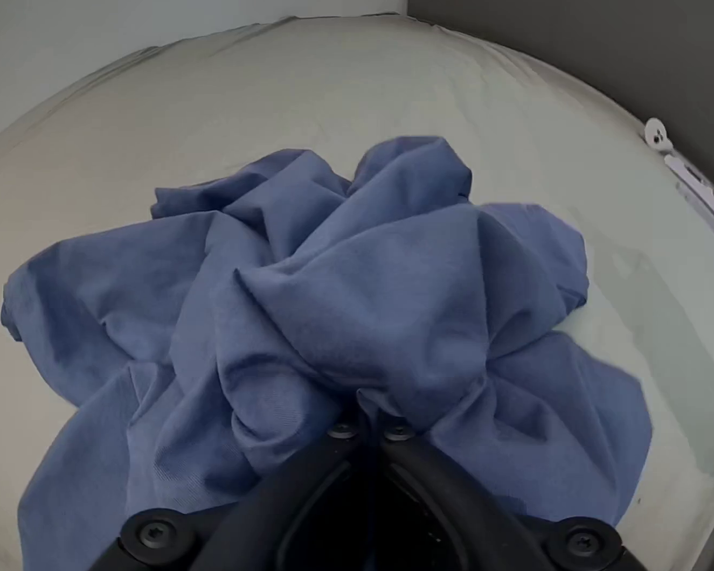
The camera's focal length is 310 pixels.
Of point (x=623, y=150) and point (x=413, y=290), the one sitting further away is point (x=623, y=150).
Point (x=352, y=161) and point (x=305, y=91) sit about 19 centimeters from each other.
A string stretched from point (x=623, y=150) to point (x=254, y=404) would measure 59 centimeters.
Relative to the camera, point (x=129, y=172) sits at a depth of 25 centimeters.
